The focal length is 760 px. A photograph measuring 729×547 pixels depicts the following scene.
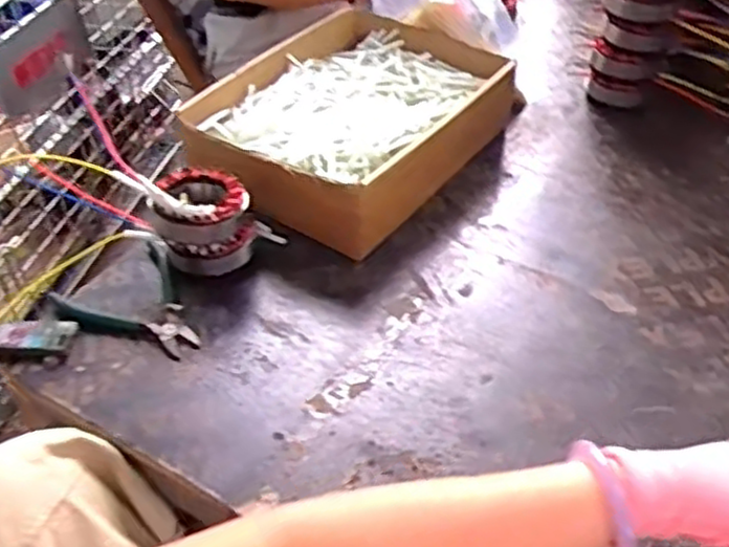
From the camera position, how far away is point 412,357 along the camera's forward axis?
2.169 feet

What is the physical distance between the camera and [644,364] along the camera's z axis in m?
0.65

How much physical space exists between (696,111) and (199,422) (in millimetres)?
695

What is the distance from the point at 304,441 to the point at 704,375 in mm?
337

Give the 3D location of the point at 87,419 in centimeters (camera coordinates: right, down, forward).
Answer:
(-22.6, 11.9, 62.3)

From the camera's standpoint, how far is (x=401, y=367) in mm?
653

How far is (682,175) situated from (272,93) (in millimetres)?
469

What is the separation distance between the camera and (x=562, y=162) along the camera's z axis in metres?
0.87

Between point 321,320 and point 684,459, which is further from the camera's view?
point 321,320

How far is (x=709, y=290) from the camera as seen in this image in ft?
2.33

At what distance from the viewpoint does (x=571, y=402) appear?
61.4cm

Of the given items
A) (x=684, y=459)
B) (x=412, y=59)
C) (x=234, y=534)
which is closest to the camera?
(x=234, y=534)

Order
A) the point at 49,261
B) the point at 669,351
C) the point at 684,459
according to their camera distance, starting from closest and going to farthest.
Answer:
1. the point at 684,459
2. the point at 669,351
3. the point at 49,261

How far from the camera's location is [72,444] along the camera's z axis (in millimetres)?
574

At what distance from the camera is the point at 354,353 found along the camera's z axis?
66.4cm

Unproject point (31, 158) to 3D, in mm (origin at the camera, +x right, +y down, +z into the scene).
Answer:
(-561, -194, 1287)

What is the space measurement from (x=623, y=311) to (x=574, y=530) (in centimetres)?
34.8

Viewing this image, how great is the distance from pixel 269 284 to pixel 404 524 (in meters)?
0.40

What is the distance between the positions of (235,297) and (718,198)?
0.53 metres

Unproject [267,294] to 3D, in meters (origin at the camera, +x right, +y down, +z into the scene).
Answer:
(-0.092, 0.020, 0.724)

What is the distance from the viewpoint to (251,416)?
611 millimetres

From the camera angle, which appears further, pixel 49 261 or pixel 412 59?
pixel 49 261

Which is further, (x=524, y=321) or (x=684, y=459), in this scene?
(x=524, y=321)
